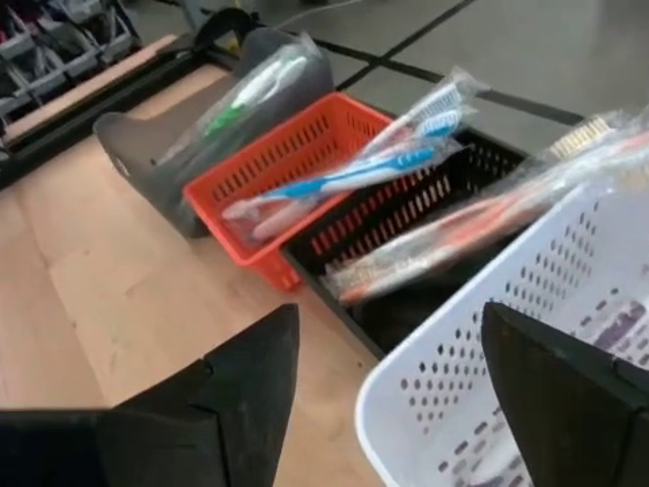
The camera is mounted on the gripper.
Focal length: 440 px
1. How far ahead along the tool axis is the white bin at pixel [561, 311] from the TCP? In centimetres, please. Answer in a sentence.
Looking down the gripper's axis, the fingertips are behind the white bin at pixel [561, 311] by 12.2 cm.
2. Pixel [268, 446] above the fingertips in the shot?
No.
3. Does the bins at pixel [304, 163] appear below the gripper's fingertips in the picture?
No.
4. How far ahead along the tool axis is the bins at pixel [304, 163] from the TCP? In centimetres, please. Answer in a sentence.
Looking down the gripper's axis, the fingertips are behind the bins at pixel [304, 163] by 28.4 cm.
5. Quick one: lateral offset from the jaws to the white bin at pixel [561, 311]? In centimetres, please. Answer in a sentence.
The lateral move that lines the hand up with the white bin at pixel [561, 311] is 11.1 cm to the right.
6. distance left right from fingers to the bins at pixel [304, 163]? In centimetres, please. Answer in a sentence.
Relative to the jaws, the side-to-side position of the bins at pixel [304, 163] is 4.8 cm to the left.
